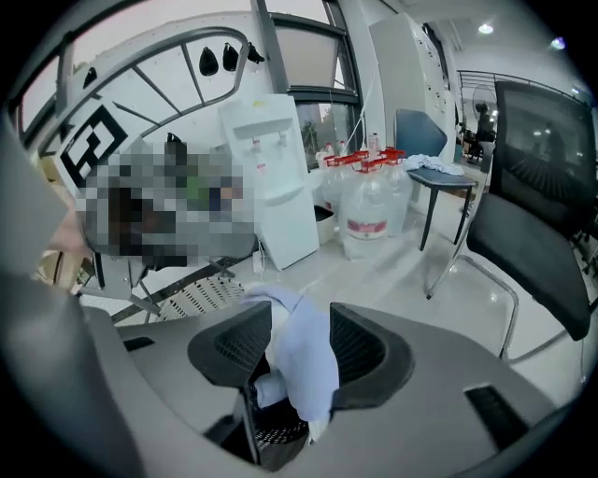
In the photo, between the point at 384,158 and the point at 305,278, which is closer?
the point at 384,158

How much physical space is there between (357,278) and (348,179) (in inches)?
19.57

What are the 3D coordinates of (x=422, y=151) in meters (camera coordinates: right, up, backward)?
(0.805, 0.536, -0.680)

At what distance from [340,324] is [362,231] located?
2.034ft

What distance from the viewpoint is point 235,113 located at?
1.217 feet

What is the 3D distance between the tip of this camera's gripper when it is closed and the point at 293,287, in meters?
0.632

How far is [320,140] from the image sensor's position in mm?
1309

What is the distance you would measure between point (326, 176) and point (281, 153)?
0.382 metres

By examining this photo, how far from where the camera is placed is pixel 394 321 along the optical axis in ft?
0.219

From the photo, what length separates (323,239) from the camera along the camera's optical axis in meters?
0.895

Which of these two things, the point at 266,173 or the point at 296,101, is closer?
the point at 266,173

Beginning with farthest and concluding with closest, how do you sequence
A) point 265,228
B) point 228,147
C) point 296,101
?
point 296,101, point 265,228, point 228,147

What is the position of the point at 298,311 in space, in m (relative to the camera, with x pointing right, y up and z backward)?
(-0.002, -0.099, -0.166)

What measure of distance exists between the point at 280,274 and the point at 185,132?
1.140 meters

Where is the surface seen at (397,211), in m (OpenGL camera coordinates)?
(0.571, 0.128, -0.734)

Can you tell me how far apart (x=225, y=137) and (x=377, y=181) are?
62.5 centimetres

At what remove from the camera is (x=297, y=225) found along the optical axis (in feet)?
2.329

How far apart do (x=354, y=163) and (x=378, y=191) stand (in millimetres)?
200

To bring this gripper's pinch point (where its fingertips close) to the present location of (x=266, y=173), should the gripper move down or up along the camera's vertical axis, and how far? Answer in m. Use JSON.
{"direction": "up", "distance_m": 0.295}

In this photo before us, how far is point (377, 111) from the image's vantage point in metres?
1.005

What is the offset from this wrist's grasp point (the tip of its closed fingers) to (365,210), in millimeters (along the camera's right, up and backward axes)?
(285, 149, -461)

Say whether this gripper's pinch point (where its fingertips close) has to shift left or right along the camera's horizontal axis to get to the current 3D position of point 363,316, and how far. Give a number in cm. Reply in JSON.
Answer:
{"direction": "right", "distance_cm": 4.8}

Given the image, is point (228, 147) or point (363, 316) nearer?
point (363, 316)

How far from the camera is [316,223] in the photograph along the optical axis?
31.16 inches

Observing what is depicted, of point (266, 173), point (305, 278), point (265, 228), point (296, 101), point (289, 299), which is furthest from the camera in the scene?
point (296, 101)

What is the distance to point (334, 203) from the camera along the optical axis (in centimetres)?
84.9

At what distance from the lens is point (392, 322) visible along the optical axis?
0.066 m
